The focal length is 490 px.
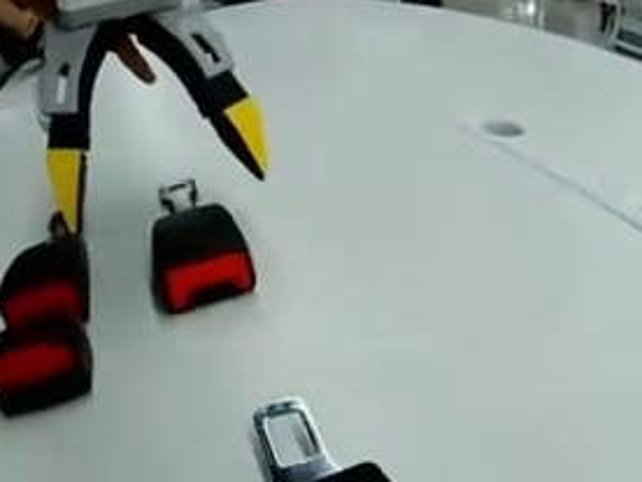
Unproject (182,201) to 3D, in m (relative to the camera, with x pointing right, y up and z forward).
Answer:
(-0.098, 0.030, 0.345)

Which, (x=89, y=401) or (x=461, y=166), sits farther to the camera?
(x=461, y=166)

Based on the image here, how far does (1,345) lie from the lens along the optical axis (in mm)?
190

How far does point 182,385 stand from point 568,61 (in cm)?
80.7

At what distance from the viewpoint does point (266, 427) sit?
0.561ft

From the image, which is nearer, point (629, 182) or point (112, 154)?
point (629, 182)

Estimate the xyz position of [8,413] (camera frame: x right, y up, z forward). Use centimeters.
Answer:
(-15.0, -7.9, 19.1)

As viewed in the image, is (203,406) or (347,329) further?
(347,329)

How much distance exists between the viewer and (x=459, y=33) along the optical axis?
90.1 centimetres

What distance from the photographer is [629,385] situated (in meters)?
0.186

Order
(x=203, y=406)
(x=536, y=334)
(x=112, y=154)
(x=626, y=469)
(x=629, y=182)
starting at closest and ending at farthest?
(x=626, y=469) → (x=203, y=406) → (x=536, y=334) → (x=629, y=182) → (x=112, y=154)

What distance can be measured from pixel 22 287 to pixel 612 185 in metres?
0.417

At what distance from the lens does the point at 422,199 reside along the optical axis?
335 millimetres

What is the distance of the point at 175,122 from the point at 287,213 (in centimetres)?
27.2

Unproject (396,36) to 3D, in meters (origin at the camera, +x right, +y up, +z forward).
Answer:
(0.148, 0.396, 0.887)

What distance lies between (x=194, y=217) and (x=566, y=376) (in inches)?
8.41

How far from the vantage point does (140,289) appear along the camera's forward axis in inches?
10.63

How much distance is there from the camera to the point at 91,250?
0.313 metres

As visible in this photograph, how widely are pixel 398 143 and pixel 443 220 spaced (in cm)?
13.4

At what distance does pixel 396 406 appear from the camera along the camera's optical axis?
19.1 centimetres

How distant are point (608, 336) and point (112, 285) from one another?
10.85 inches

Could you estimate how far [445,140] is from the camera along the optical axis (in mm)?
425

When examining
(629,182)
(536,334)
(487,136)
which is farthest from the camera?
(487,136)
